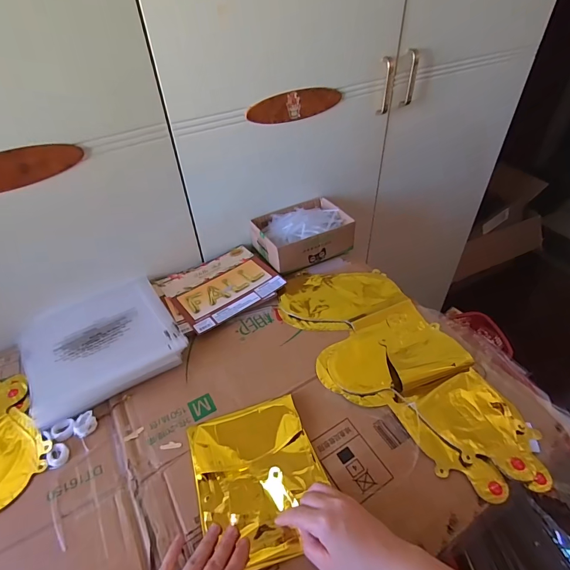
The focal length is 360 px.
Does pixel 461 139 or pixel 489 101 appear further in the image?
pixel 461 139

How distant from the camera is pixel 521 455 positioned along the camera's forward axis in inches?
17.54

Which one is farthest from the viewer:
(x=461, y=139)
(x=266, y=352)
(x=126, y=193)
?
(x=461, y=139)

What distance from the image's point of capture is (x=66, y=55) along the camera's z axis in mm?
590

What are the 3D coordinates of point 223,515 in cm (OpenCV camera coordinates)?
(-7.0, 26.4, 41.0)

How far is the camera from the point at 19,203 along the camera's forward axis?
20.92 inches

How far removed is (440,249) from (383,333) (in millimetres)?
961

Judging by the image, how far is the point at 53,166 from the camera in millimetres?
503

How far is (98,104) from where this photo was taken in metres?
0.64

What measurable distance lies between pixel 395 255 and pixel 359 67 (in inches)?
36.20

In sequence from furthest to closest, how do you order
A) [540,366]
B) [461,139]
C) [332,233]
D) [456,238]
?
[540,366], [456,238], [461,139], [332,233]

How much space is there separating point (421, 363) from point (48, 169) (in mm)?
607

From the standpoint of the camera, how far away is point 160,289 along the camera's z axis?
0.68 metres

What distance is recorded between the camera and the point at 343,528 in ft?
1.14

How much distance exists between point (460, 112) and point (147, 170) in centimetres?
100.1

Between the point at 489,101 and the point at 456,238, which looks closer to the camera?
the point at 489,101

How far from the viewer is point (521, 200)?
1.55 meters

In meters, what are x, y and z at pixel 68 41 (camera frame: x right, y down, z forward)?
(-0.355, -0.399, 0.587)

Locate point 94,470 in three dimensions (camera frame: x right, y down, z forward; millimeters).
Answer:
(-242, 236, 456)

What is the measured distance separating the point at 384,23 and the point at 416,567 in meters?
0.83

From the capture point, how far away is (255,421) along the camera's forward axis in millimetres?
481

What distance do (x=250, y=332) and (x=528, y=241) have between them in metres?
1.66

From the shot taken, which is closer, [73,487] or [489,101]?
[73,487]
